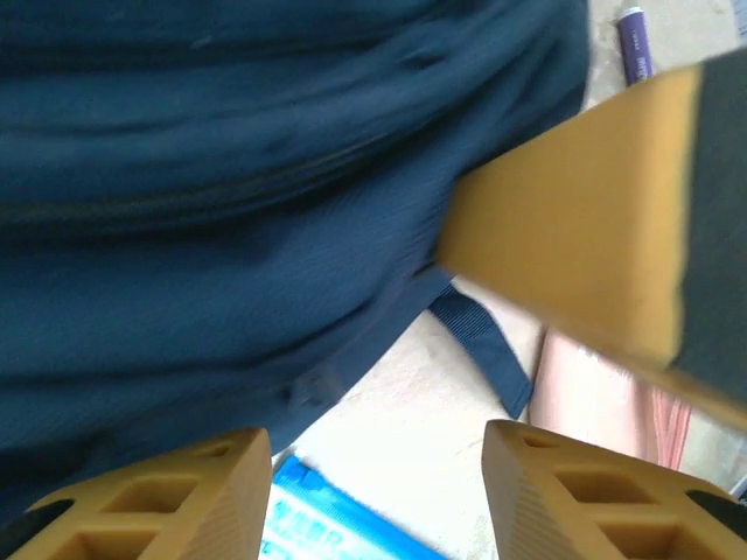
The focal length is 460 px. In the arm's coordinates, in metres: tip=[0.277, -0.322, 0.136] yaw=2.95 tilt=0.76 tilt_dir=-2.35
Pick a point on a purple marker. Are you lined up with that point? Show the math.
Purple marker: pixel (632, 28)
Where the gripper would land if it went straight down: (246, 392)
Error right in the image ≈ 0.267 m
Error up in the image ≈ 0.253 m
Image right, in the arm's axes = (cos(yaw), sin(yaw)) = (cos(2.95), sin(2.95)) = (-0.982, 0.190)
Image up, in the arm's axes = (-sin(yaw), cos(yaw)) = (-0.190, -0.982)
Move = error right × image right + error up × image up = 0.267 × (-0.982, 0.190) + 0.253 × (-0.190, -0.982) = (-0.310, -0.198) m
Goal = tip + move = (0.277, -0.322) + (-0.310, -0.198) = (-0.033, -0.520) m
Length of the move = √((-0.310)² + (-0.198)²) = 0.368 m
Lined up (within 0.02 m)? 0.368 ≥ 0.02, so no
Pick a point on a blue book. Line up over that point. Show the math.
Blue book: pixel (315, 522)
Where the gripper would land if it went straight down: (246, 392)
Error right in the image ≈ 0.034 m
Error up in the image ≈ -0.059 m
Image right, in the arm's axes = (cos(yaw), sin(yaw)) = (cos(2.95), sin(2.95)) = (-0.982, 0.190)
Image up, in the arm's axes = (-sin(yaw), cos(yaw)) = (-0.190, -0.982)
Move = error right × image right + error up × image up = 0.034 × (-0.982, 0.190) + (-0.059) × (-0.190, -0.982) = (-0.022, 0.064) m
Goal = tip + move = (0.277, -0.322) + (-0.022, 0.064) = (0.255, -0.258) m
Length of the move = √((-0.022)² + 0.064²) = 0.068 m
Lined up to begin with (within 0.02 m)? 0.068 ≥ 0.02, so no
